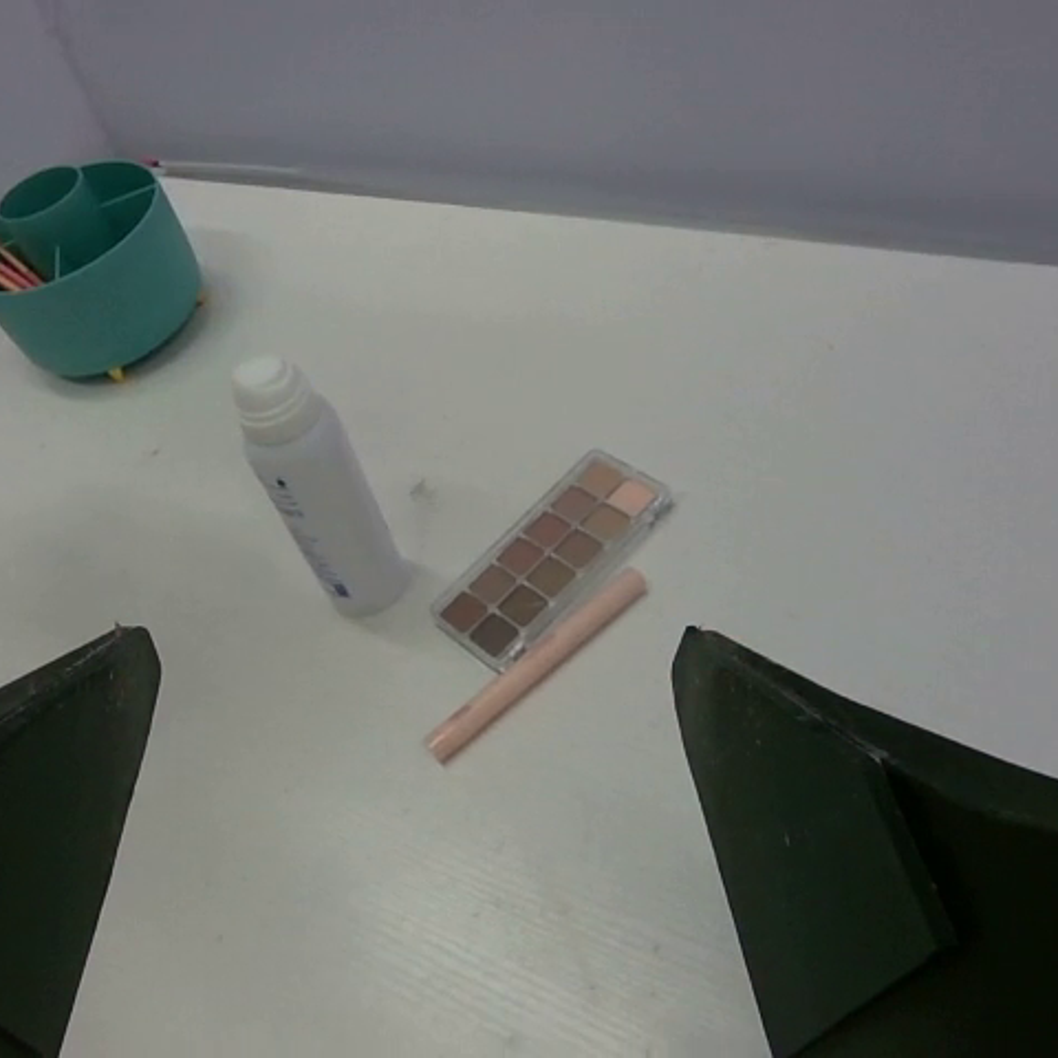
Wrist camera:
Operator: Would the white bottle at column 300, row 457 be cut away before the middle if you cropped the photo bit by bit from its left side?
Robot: yes
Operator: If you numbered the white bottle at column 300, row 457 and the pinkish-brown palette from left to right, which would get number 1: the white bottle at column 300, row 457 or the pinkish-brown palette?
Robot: the white bottle
